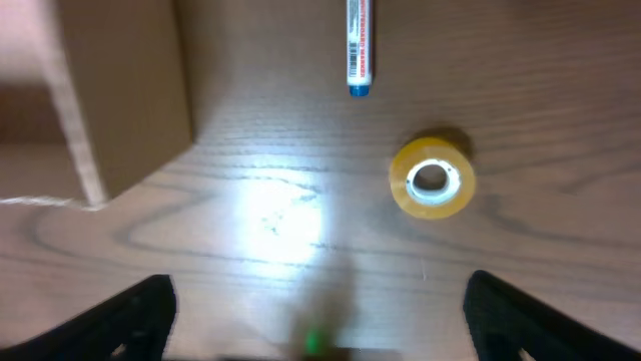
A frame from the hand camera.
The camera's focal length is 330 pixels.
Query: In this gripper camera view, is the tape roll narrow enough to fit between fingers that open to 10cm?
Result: yes
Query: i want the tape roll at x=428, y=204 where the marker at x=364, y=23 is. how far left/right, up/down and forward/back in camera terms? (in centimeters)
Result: 5.1cm to the left / 10.8cm up / 4.1cm back
